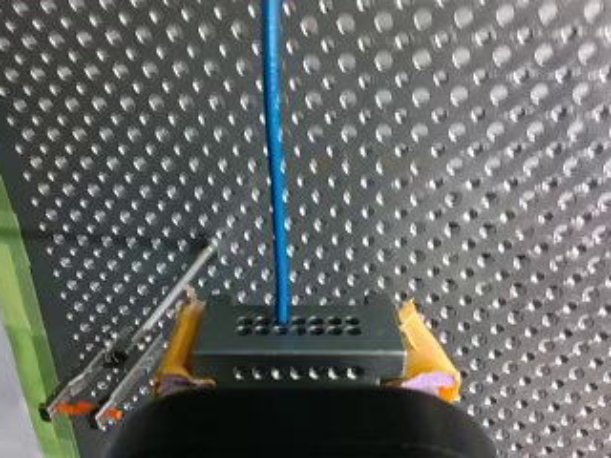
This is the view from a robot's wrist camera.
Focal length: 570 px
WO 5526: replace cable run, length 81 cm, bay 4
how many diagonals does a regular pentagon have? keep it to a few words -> five diagonals
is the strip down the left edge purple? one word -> Green
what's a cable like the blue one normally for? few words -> carrying power or data
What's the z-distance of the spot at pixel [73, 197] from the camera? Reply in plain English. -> About 40.3 cm.
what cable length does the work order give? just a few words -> 81 cm
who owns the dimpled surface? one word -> Unknown
